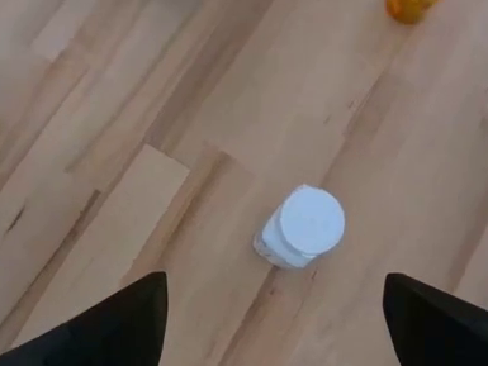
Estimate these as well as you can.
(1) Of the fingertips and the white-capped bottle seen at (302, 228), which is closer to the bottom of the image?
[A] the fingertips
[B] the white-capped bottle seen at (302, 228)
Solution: [A]
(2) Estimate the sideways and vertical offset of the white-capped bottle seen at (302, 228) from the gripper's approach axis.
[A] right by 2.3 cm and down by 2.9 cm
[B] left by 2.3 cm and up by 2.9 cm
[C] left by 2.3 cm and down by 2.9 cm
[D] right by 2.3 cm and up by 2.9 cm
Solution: [A]
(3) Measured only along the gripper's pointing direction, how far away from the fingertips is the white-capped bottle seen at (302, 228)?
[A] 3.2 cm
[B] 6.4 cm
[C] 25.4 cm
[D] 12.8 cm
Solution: [D]
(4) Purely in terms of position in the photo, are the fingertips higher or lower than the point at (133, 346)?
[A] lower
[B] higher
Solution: [B]
